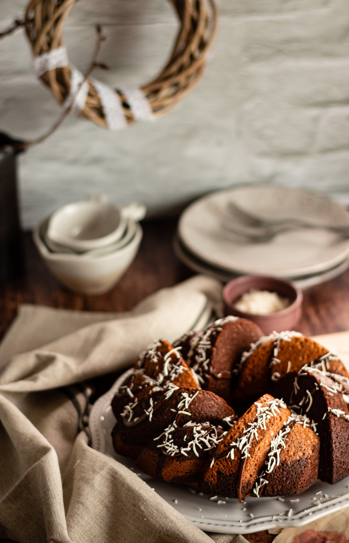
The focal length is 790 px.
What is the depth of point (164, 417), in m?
0.70
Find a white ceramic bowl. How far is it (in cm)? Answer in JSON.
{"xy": [89, 265], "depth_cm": 94.8}
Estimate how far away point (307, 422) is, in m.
0.69
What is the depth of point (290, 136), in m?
1.15
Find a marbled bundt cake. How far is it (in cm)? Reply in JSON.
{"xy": [209, 433], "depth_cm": 68.4}
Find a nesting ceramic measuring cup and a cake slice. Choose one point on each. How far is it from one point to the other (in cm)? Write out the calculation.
Nesting ceramic measuring cup: pixel (90, 224), depth ≈ 103.5 cm
Cake slice: pixel (245, 449), depth ≈ 66.6 cm
Offset across the image ≈ 27.3 cm
Depth offset = 103.5 - 66.6 = 36.9 cm
Distance = √(offset across the image² + depth offset²) = √(27.3² + 36.9²) = 45.9 cm
